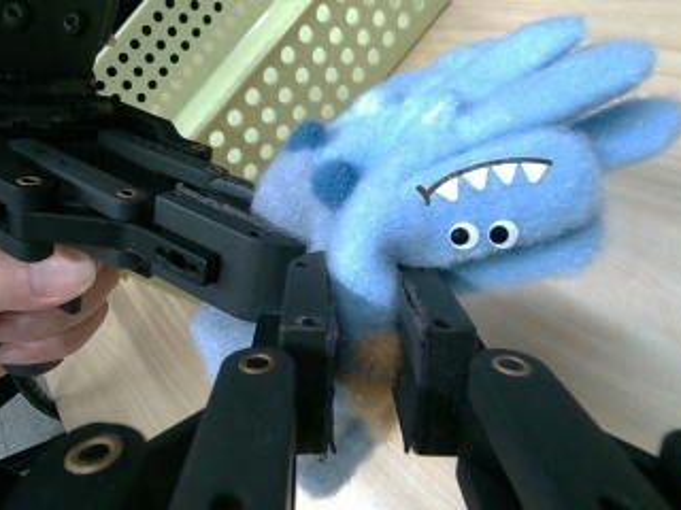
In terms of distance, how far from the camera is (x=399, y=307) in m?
0.086

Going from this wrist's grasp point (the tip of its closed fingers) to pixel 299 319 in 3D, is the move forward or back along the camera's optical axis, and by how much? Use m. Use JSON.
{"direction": "back", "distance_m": 0.041}

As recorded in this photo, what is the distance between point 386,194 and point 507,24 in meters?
0.246

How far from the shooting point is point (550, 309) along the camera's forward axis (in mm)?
196

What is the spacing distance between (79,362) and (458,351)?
349mm

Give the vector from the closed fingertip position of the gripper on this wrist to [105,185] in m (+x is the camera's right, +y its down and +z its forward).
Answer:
(-0.063, -0.025, 0.004)

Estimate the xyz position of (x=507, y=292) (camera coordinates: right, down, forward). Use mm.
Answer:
(73, 16, 208)

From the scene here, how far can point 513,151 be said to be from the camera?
0.267ft

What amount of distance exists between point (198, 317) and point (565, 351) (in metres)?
0.140

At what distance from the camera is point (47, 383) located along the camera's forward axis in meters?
0.345

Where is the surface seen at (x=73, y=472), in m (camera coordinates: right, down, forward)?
(-0.028, 0.023, 0.046)

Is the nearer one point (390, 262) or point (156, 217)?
point (390, 262)

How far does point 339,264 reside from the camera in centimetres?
9.0

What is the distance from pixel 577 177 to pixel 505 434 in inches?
1.90

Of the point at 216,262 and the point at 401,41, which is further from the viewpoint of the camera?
the point at 401,41

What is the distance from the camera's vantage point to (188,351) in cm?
28.4

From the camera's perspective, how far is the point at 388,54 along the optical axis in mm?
298

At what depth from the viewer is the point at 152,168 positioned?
0.153 metres

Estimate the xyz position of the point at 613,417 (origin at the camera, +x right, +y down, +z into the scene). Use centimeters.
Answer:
(9.7, 5.8, 17.0)

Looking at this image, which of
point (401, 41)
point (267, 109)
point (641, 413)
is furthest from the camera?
point (401, 41)

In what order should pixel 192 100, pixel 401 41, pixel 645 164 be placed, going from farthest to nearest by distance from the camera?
pixel 192 100 > pixel 401 41 > pixel 645 164

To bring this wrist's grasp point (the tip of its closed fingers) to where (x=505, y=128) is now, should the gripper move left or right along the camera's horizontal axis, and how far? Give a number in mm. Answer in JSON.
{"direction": "right", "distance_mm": 28}

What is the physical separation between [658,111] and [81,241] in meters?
0.127

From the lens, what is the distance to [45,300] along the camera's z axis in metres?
0.132

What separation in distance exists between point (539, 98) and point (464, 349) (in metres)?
0.048

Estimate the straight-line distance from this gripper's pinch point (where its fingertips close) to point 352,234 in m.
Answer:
0.025

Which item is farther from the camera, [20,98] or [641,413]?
[641,413]
